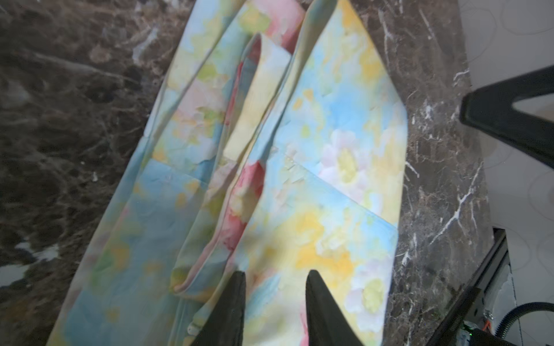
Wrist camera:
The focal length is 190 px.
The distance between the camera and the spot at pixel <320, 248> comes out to 12.7 cm.
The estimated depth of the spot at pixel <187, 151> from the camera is 10.5 cm.
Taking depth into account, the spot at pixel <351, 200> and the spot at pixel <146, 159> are 12.8 cm apart.
